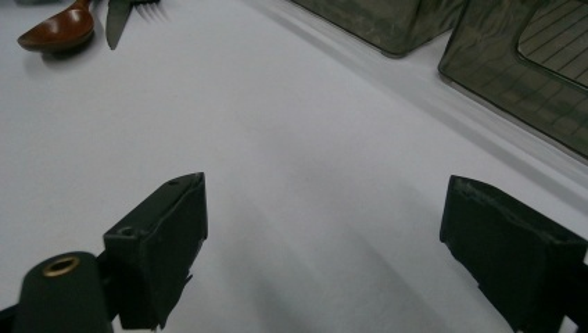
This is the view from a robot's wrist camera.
> How far is point (300, 157) from where the picture was taken? Give it in cm. A rough figure will do.
~16 centimeters
> When you look at this photo, can you tell me which of the two, point (235, 149) or point (232, 253), is positioned farther away from the camera that took it?
Point (235, 149)
> Compare point (411, 142) with point (377, 233): which one is closer to the camera?
Point (377, 233)
> What's the distance to point (247, 114) from the camera position? Give it in cm. A rough figure will do.
~18 centimeters
